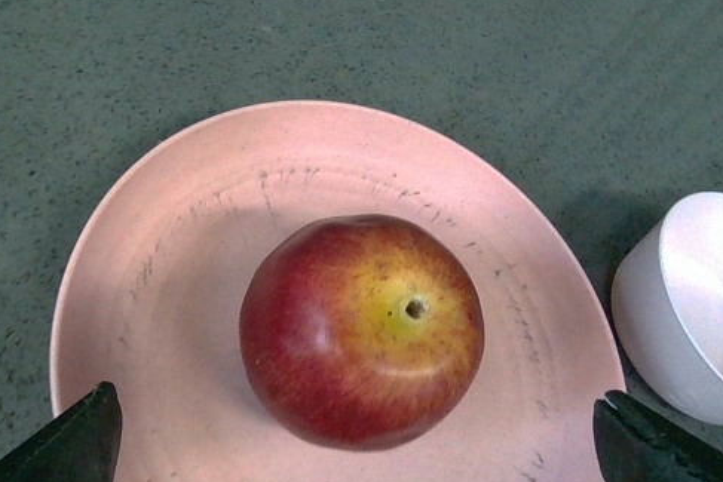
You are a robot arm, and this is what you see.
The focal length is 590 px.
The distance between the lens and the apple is 170 mm.
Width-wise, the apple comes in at 77 mm.
